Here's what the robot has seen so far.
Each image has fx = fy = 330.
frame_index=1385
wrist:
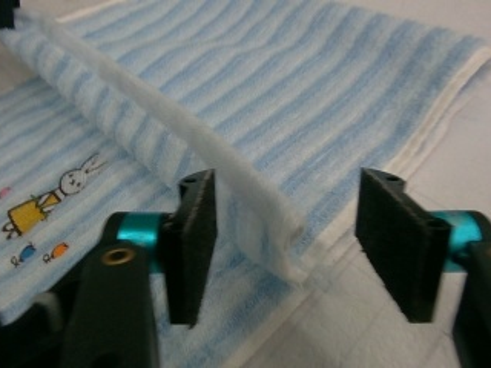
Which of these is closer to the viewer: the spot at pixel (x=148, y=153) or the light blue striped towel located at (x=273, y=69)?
the spot at pixel (x=148, y=153)
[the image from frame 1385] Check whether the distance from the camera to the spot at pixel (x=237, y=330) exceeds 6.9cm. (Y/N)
Y
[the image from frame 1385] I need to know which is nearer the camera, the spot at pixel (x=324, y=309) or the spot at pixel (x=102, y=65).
the spot at pixel (x=324, y=309)
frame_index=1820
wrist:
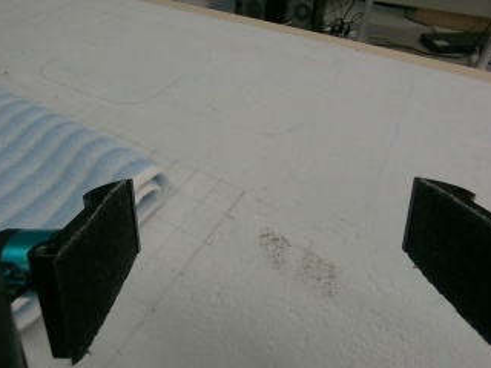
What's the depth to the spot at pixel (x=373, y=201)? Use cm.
22.3cm
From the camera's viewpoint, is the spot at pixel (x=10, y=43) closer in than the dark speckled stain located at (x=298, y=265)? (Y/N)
N
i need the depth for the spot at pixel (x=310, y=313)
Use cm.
16.8cm
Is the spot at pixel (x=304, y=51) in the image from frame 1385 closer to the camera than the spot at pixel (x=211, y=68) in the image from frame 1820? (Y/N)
Y
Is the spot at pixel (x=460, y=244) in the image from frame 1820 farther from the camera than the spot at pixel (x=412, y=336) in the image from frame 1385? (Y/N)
N
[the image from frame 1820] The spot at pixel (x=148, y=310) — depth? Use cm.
16.5cm
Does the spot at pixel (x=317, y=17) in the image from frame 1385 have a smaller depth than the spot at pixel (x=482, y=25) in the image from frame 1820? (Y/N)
Y
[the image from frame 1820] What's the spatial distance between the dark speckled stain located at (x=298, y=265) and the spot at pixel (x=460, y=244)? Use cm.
11.4cm
